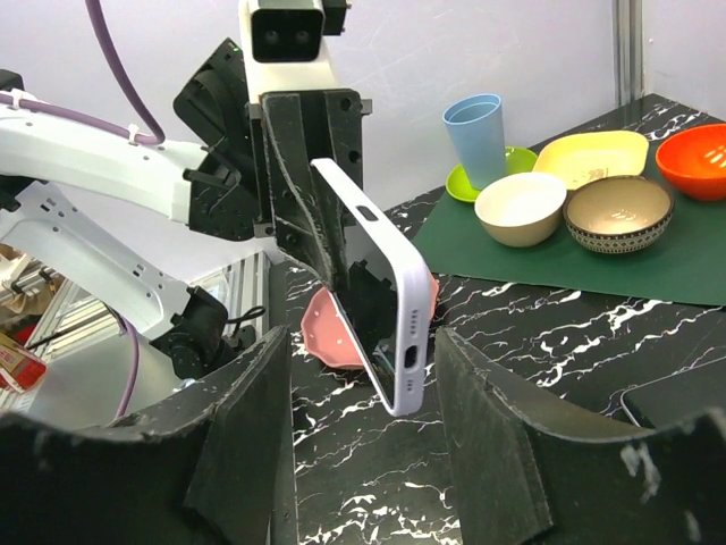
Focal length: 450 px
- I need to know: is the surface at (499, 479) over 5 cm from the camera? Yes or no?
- Yes
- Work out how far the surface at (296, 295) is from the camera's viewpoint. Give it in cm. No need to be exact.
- Approx. 72 cm
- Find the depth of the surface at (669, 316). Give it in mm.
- Approx. 450 mm
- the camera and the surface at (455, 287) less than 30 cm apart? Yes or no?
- No
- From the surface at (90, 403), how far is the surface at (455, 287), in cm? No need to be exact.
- Approx. 61 cm
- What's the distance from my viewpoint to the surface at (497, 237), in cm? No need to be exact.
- Approx. 59 cm
